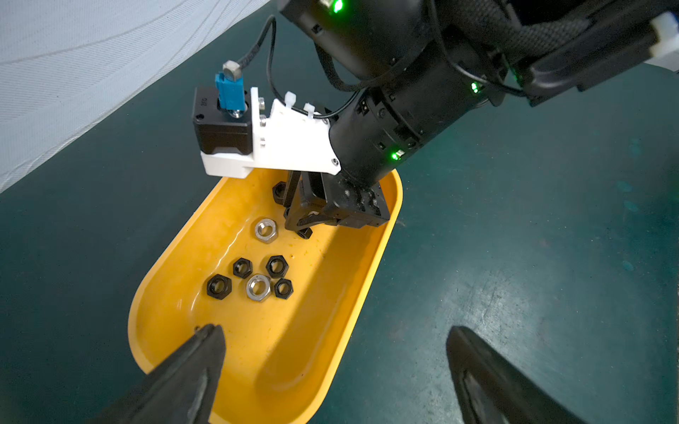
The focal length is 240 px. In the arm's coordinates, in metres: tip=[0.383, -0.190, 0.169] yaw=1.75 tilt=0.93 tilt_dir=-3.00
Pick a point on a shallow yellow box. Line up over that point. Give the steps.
Shallow yellow box: pixel (286, 337)
Spot straight below the gripper: (328, 333)
Gap right in the picture ≈ -0.040 m
Gap up in the picture ≈ -0.003 m
Picture right, in the arm's axes = (cos(yaw), sin(yaw)) = (cos(1.75), sin(1.75)) = (-0.178, 0.984)
Picture up, in the arm's axes = (-sin(yaw), cos(yaw)) = (-0.984, -0.178)
Move = gap right × picture right + gap up × picture up = -0.040 × (-0.178, 0.984) + (-0.003) × (-0.984, -0.178) = (0.010, -0.039) m
Target = tip + move = (0.383, -0.190) + (0.010, -0.039) = (0.393, -0.229) m
Distance to move = √(0.010² + (-0.039)²) = 0.040 m
Lined up to begin with (within 0.02 m)? 0.040 ≥ 0.02, so no
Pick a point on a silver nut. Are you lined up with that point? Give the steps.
Silver nut: pixel (265, 227)
Spot straight below the gripper: (328, 333)
Gap right in the picture ≈ -0.074 m
Gap up in the picture ≈ 0.104 m
Picture right, in the arm's axes = (cos(yaw), sin(yaw)) = (cos(1.75), sin(1.75)) = (-0.178, 0.984)
Picture up, in the arm's axes = (-sin(yaw), cos(yaw)) = (-0.984, -0.178)
Move = gap right × picture right + gap up × picture up = -0.074 × (-0.178, 0.984) + 0.104 × (-0.984, -0.178) = (-0.089, -0.091) m
Target = tip + move = (0.383, -0.190) + (-0.089, -0.091) = (0.294, -0.281) m
Distance to move = √((-0.089)² + (-0.091)²) = 0.127 m
Lined up (within 0.02 m)? 0.127 ≥ 0.02, so no
